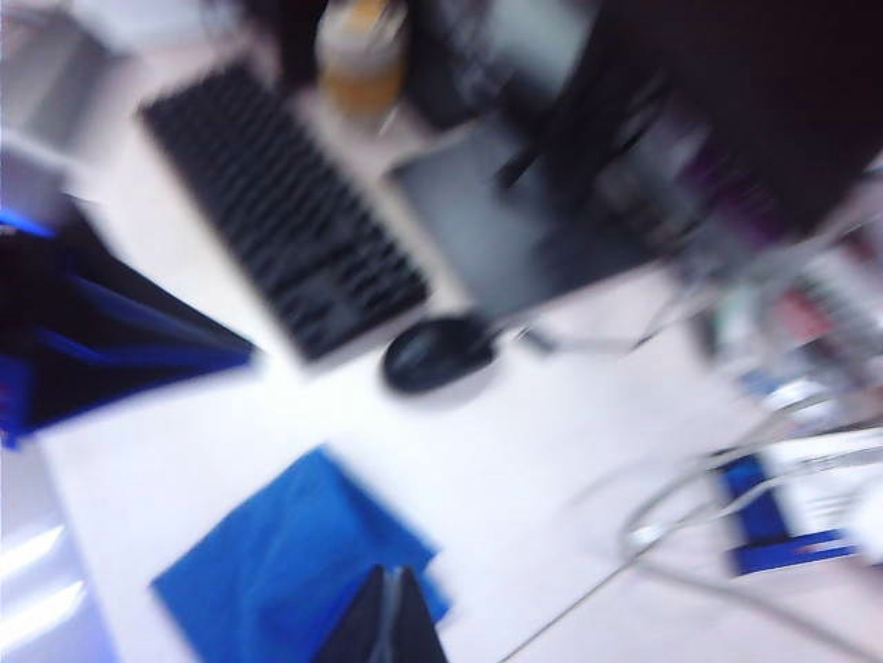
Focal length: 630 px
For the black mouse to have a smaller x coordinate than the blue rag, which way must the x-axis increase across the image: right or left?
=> left
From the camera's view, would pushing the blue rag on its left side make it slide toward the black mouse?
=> yes
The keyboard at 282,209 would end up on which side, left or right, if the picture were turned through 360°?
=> left
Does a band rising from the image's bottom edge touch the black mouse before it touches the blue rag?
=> no
